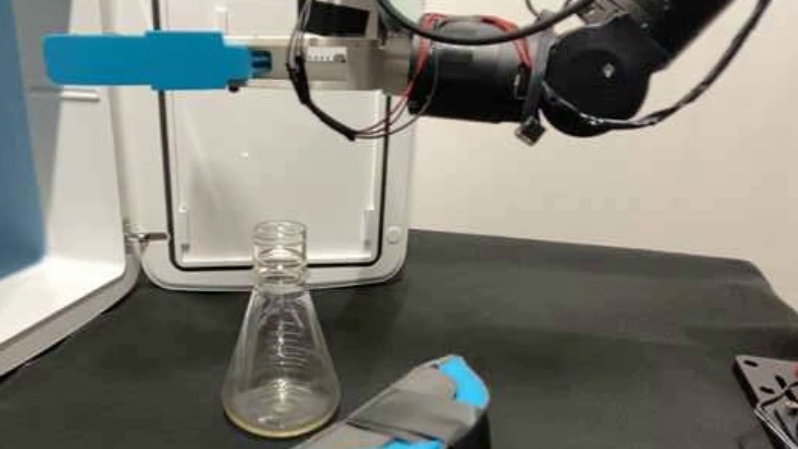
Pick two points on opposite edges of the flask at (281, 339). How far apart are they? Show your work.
Physical size ~ 13.7 cm
Edge pixels: (281, 221), (281, 435)
Size in pixels = 435 - 221 = 214 px
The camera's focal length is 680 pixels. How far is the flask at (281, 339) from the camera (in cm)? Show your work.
Distance = focal length * physical size / size in pixels = 680 * 13.7 / 214 = 43.5 cm
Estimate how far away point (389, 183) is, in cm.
67.4
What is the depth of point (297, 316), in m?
0.434
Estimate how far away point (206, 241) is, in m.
0.663
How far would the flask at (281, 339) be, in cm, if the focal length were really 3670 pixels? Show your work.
Distance = focal length * physical size / size in pixels = 3670 * 13.7 / 214 = 234.9 cm
